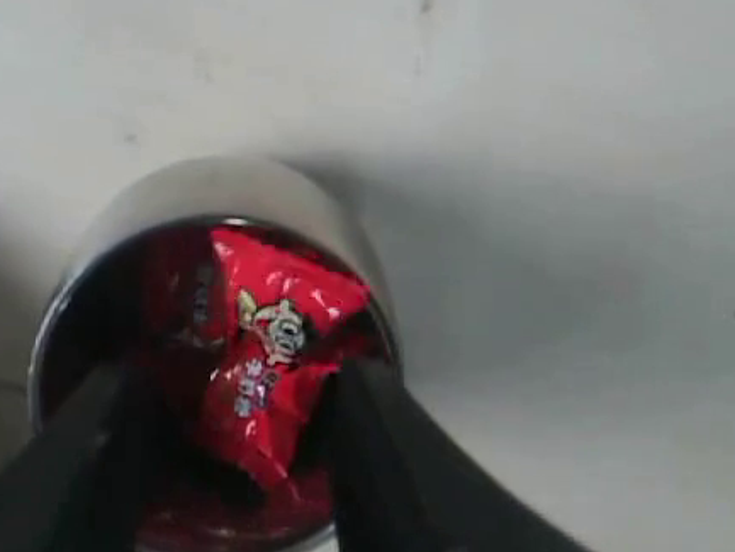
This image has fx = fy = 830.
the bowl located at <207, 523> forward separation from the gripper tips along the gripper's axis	2.8 centimetres.
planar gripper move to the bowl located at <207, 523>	0.6 centimetres left and 4.4 centimetres down.
